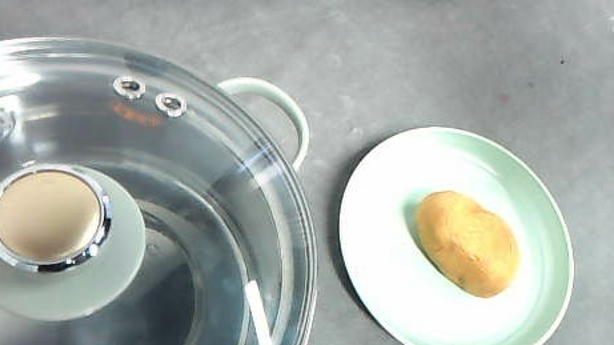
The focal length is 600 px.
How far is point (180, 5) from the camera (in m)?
0.53
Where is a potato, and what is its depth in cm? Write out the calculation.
Location: (466, 240)
Endpoints: (424, 198), (509, 283)
Size in the image = sqrt((509 - 424)**2 + (283 - 198)**2) = 120 px
Physical size ~ 9.4 cm
Distance = focal length * physical size / size in the image = 600 * 9.4 / 120 = 47.0 cm
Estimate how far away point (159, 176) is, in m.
0.40
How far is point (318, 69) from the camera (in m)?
0.55
